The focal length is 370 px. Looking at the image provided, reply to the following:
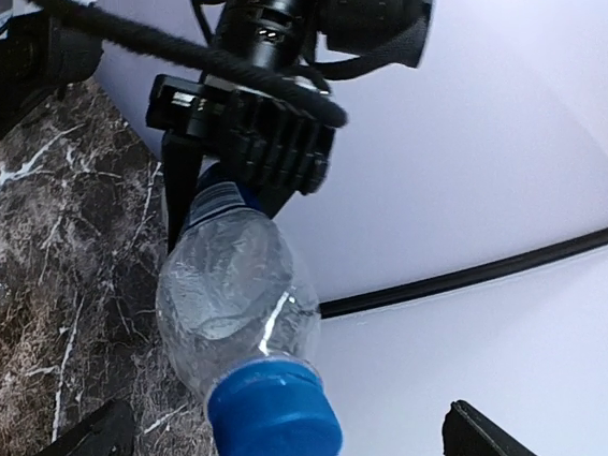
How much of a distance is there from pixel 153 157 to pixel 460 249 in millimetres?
618

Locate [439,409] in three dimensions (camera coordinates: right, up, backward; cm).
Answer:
(26.5, -34.6, -61.7)

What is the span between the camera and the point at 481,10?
1.293 ft

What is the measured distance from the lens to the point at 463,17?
40.6cm

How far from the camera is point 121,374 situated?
0.359 metres

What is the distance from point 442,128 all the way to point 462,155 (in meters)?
0.066

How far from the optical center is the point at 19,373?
0.245m

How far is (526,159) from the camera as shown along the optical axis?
22.04 inches

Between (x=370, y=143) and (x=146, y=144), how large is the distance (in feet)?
1.160

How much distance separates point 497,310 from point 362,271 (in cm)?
31.3

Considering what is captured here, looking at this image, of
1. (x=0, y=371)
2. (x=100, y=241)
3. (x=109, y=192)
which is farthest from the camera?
(x=109, y=192)

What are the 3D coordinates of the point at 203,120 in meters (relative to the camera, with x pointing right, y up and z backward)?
(-0.046, 0.050, -0.163)

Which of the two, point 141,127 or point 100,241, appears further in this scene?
point 141,127

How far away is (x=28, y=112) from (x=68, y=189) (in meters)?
0.103

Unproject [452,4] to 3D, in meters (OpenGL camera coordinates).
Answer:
(0.197, 0.292, -0.395)

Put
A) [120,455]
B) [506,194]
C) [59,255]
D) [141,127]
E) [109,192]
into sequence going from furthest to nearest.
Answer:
[506,194] > [141,127] > [109,192] > [59,255] > [120,455]

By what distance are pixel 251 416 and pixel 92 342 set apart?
13.99 inches

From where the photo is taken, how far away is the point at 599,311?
1.906 ft

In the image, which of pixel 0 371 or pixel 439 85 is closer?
pixel 0 371

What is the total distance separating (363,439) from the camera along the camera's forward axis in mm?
637

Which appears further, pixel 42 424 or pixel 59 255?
pixel 59 255

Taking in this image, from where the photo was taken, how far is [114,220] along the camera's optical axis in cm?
41.8

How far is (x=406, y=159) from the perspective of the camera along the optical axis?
0.580m
